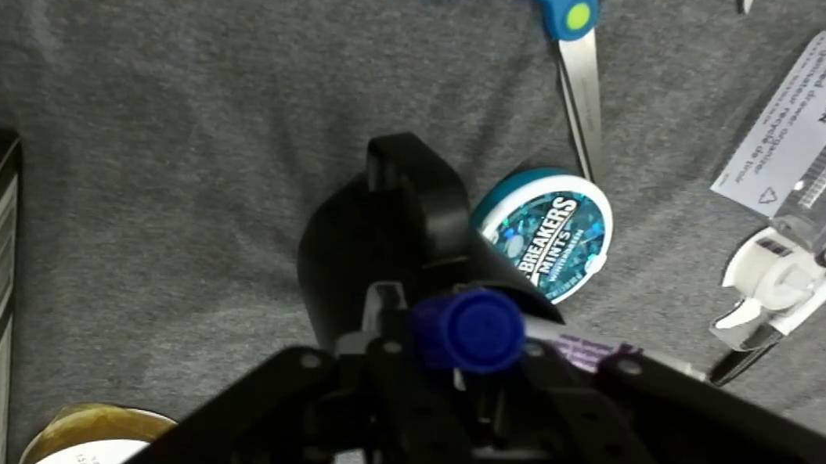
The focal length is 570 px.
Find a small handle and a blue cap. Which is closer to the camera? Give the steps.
Small handle: at (405, 167), depth ≈ 19.8 cm
Blue cap: at (467, 324), depth ≈ 13.6 cm
Comparison: 13.6 < 19.8
Closer: blue cap
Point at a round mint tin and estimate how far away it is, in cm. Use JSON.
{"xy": [544, 212], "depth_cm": 28.1}
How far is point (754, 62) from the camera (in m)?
0.287
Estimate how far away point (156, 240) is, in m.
0.264
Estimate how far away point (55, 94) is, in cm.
22.2
